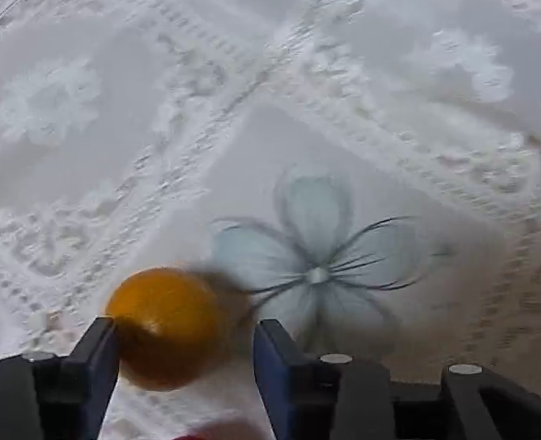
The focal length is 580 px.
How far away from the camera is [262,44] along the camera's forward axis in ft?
0.814

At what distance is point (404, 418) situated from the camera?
0.093 metres

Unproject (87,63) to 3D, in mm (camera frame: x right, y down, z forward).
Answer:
(-76, -65, 233)

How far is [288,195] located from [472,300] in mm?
80

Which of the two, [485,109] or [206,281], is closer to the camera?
[206,281]

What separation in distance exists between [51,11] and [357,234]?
0.166 meters

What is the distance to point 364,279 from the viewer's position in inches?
8.30

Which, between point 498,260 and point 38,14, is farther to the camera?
point 38,14

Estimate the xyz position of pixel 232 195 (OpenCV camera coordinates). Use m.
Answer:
(-0.014, -0.009, 0.218)

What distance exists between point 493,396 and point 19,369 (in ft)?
0.251

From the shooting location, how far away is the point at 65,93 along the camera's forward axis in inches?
8.90

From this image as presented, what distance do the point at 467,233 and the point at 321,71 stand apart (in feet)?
0.299

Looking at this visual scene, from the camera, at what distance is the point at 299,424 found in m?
0.100

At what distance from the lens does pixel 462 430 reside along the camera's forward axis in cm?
7.6

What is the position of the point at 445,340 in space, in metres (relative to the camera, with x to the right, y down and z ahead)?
(0.064, 0.044, 0.206)

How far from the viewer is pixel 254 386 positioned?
19.2 cm

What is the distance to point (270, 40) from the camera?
250mm

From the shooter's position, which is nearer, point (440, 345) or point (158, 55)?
point (440, 345)

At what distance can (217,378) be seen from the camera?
0.191 metres

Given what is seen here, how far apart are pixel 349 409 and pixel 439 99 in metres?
0.186

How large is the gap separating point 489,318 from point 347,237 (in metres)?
0.063
